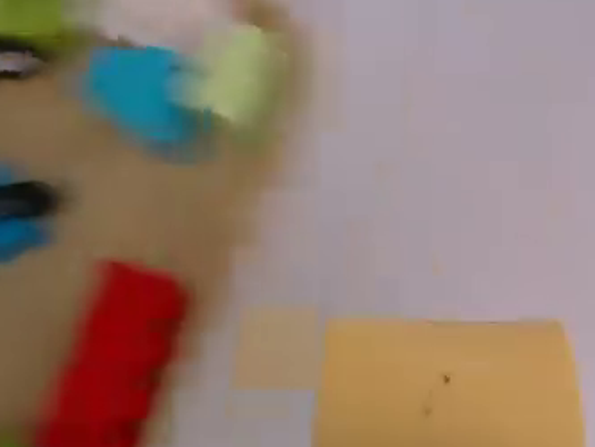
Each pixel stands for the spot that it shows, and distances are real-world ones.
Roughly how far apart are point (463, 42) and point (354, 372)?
0.711ft

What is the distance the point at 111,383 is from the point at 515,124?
0.563 ft

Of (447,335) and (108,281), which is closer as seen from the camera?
(447,335)

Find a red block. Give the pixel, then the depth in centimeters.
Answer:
(113, 363), 22.9 centimeters

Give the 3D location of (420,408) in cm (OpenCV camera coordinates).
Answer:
(1.4, 2.1, 7.8)

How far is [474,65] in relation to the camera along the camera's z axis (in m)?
0.270

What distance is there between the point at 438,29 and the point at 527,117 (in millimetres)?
49

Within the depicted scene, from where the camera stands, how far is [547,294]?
252 mm

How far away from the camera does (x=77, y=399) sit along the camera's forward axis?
225 mm

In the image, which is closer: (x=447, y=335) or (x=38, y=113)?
(x=447, y=335)

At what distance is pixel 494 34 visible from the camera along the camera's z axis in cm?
27.2

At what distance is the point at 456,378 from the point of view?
0.081 m

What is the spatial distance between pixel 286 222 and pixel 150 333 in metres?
0.063

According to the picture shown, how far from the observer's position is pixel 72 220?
0.264 metres

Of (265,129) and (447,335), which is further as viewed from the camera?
(265,129)

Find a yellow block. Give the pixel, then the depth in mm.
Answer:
(451, 419), 77 mm

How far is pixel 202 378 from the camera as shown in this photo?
25.4 cm

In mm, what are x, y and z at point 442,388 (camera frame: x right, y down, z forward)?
(17, 20, 80)

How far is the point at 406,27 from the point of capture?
27.4cm
